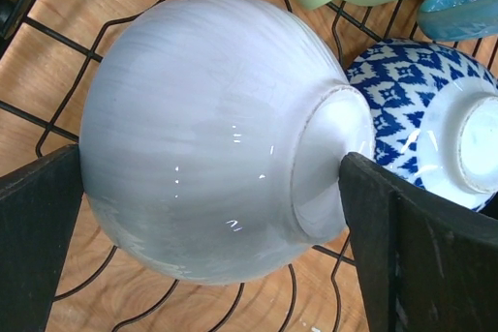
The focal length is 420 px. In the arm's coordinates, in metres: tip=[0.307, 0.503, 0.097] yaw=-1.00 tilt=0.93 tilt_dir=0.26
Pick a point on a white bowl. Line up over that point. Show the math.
White bowl: pixel (226, 119)
Going straight down, the gripper lands at: (209, 157)
Gap right in the picture ≈ -0.004 m
Gap up in the picture ≈ 0.014 m
Picture right, in the arm's axes = (cos(yaw), sin(yaw)) = (cos(-1.00), sin(-1.00)) = (0.540, -0.841)
Picture up, in the arm's axes = (-sin(yaw), cos(yaw)) = (0.841, 0.540)
Move = gap right * picture right + gap up * picture up = -0.004 * (0.540, -0.841) + 0.014 * (0.841, 0.540) = (0.010, 0.011) m
Goal = tip + move = (0.307, 0.503) + (0.010, 0.011) = (0.317, 0.514) m
Distance to move = sqrt(0.010^2 + 0.011^2) = 0.015 m
Lined up to begin with (within 0.02 m)? 0.015 < 0.02, so yes
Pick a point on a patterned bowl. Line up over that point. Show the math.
Patterned bowl: pixel (446, 118)
Going straight down, the gripper lands at: (209, 157)
Gap right in the picture ≈ 0.124 m
Gap up in the picture ≈ 0.011 m
Picture right, in the arm's axes = (cos(yaw), sin(yaw)) = (cos(-1.00), sin(-1.00)) = (0.540, -0.841)
Picture up, in the arm's axes = (-sin(yaw), cos(yaw)) = (0.841, 0.540)
Move = gap right * picture right + gap up * picture up = 0.124 * (0.540, -0.841) + 0.011 * (0.841, 0.540) = (0.076, -0.098) m
Goal = tip + move = (0.307, 0.503) + (0.076, -0.098) = (0.383, 0.405) m
Distance to move = sqrt(0.076^2 + (-0.098)^2) = 0.124 m
Lined up to begin with (within 0.02 m)? 0.124 >= 0.02, so no
